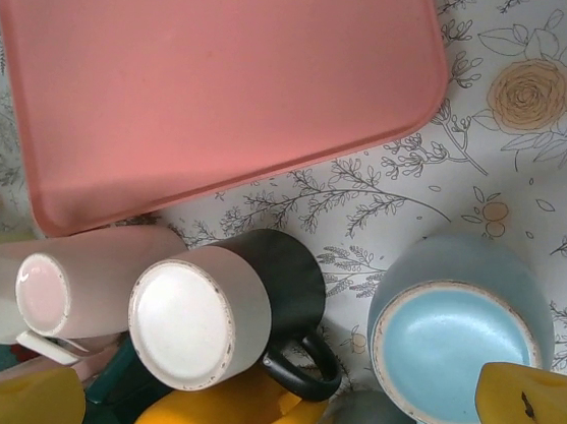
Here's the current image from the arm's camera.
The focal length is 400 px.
[request] Scanning the gripper left-to-right across the camera view, does it line up with the glossy blue mug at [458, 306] after or before crossing where it is now?
[reply] after
[request] If the pink tray at [160, 98] is the target, which direction of camera turn would correct the aim, right or left?
[reply] left
[request] Does nudging the handle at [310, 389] on its left side, as the camera sees it, move it farther or closer, relative to the glossy blue mug?
[reply] closer
[request] A horizontal line sweeps down the photo from the top edge. Which of the handle or the glossy blue mug does it touch first?
[reply] the glossy blue mug
[request] With +z pointing forward from the camera, does the glossy blue mug have the lesser z coordinate compared with the handle?
[reply] yes
[request] A time-of-flight sensor at the camera times light round trips. Which gives the shorter round trip: the glossy blue mug or the handle?
[reply] the glossy blue mug
